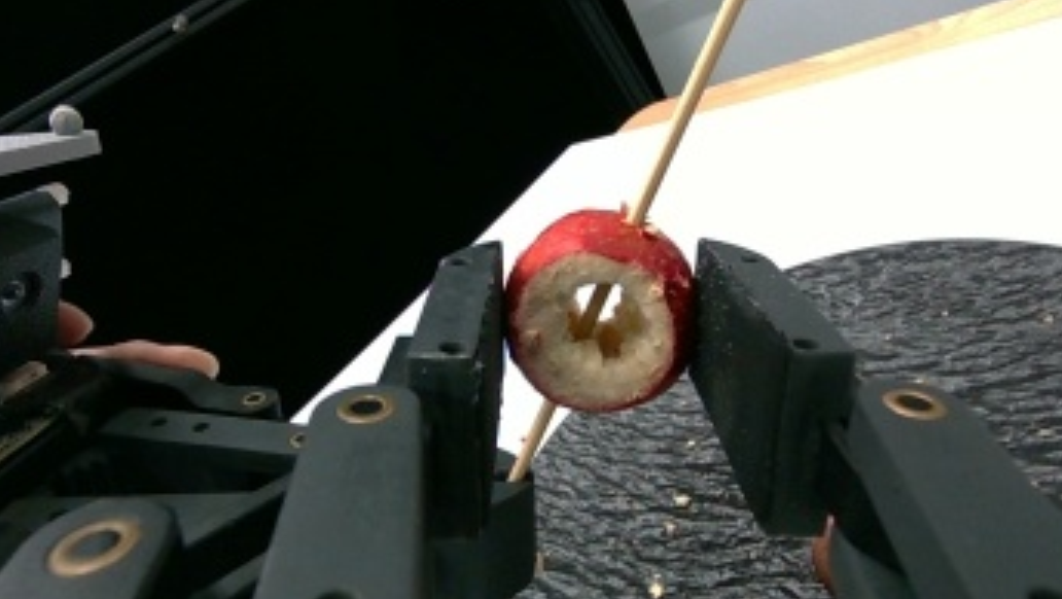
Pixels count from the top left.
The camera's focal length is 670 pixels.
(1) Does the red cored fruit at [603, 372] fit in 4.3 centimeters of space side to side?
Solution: Yes.
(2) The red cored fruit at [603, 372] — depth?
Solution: Maybe 8.8 centimeters.
